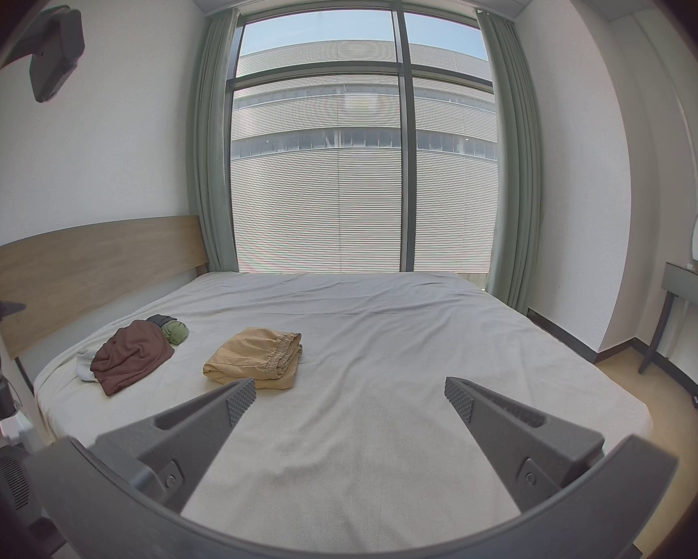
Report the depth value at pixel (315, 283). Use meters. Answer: 1.228 m.
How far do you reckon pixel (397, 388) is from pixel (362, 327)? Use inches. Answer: 12.3 in.
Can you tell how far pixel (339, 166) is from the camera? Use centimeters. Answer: 141.9 cm.
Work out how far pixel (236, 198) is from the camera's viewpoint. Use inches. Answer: 57.4 in.
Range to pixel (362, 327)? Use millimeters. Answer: 735 mm.
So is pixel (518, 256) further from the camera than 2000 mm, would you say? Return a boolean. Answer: False
